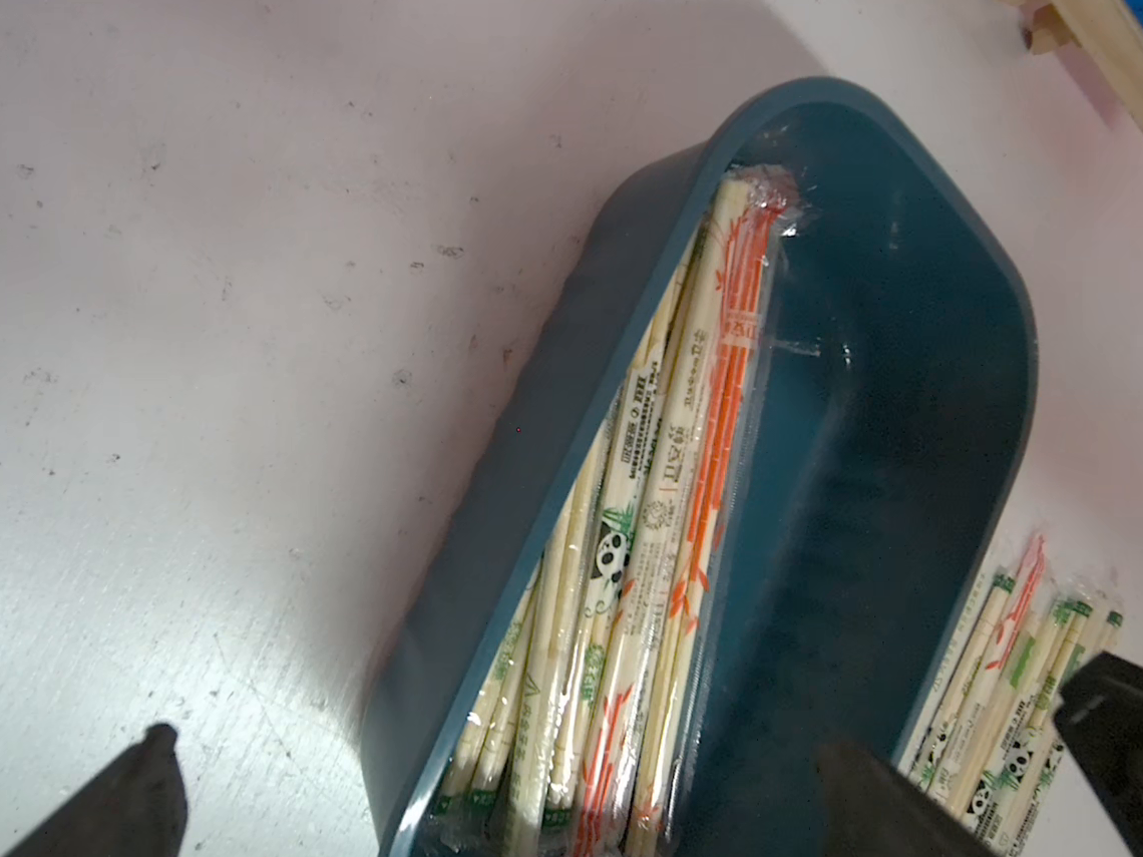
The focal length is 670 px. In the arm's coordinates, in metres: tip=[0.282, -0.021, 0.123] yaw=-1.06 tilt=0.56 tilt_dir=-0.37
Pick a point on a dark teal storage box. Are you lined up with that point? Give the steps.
Dark teal storage box: at (899, 398)
Where the gripper would land: (325, 549)
Gap right in the picture ≈ 0.217 m
Gap up in the picture ≈ 0.032 m
Picture right, in the arm's axes = (cos(yaw), sin(yaw)) = (cos(-1.06), sin(-1.06)) = (0.489, -0.872)
Picture up, in the arm's axes = (-sin(yaw), cos(yaw)) = (0.872, 0.489)
Move = gap right × picture right + gap up × picture up = 0.217 × (0.489, -0.872) + 0.032 × (0.872, 0.489) = (0.134, -0.174) m
Target = tip + move = (0.282, -0.021) + (0.134, -0.174) = (0.416, -0.195) m
Distance to move = √(0.134² + (-0.174)²) = 0.220 m
Lined up (within 0.02 m)? 0.220 ≥ 0.02, so no
